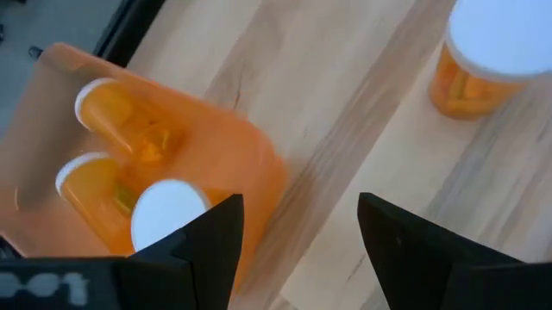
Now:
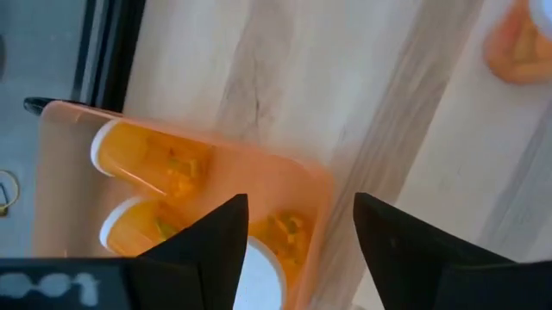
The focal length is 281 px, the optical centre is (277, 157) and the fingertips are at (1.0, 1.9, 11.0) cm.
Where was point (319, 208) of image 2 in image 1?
[269, 197]
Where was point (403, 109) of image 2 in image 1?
[357, 124]
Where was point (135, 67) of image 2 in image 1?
[142, 44]
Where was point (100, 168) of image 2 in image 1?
[80, 119]
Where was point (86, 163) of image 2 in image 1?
[70, 112]
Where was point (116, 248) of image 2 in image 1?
[67, 194]
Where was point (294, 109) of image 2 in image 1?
[268, 105]
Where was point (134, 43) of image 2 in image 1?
[147, 25]
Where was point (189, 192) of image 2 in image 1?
[155, 161]
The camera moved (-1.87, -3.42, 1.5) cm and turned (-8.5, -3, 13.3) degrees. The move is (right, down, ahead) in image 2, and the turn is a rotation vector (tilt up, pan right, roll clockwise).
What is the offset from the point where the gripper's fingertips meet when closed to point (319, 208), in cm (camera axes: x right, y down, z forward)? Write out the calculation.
In image 1: (269, 197)
Lens distortion: small
With the camera's turn undone = (269, 197) rotated by (8.5, 3, -13.3) degrees = (288, 154)
Shift in y = 154 - 208 = -54 px
Pixels from centre = 154 - 157 = -3 px
Depth = (focal length * move down - pixels from centre * move ahead) / shift = (281 * (-3.42) - (-3) * 1.5) / (-54) = (-961.02 - (-4.5)) / (-54) = -956.52 / (-54) = 17.7 cm
Right of the camera = (x - centre x) * depth / focal length = (319 - 277) * 17.7 / 281 = 2.6 cm
Down from the camera = (y - centre y) * depth / focal length = (208 - 157) * 17.7 / 281 = 3.2 cm
Offset = (right, down, depth) - fingertips = (2.6, 3.2, 17.7) - (1.0, 1.9, 11.0) = (1.6, 1.3, 6.7) cm
Between the fingers? no
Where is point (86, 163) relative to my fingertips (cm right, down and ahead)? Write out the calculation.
In image 1: (70, 112)
Lens distortion: small
With the camera's turn undone = (70, 112) rotated by (8.5, 3, -13.3) degrees = (78, 118)
Shift in y = 118 - 163 = -45 px
Pixels from centre = 118 - 157 = -39 px
Depth = (focal length * move down - pixels from centre * move ahead) / shift = (281 * (-3.42) - (-39) * 1.5) / (-45) = (-961.02 - (-58.5)) / (-45) = -902.52 / (-45) = 20.1 cm
Right of the camera ≈ -13.9 cm
Down from the camera ≈ 0.4 cm
Offset = (right, down, depth) - fingertips = (-13.9, 0.4, 20.1) - (1.0, 1.9, 11.0) = (-14.9, -1.5, 9.1) cm
Between the fingers? no
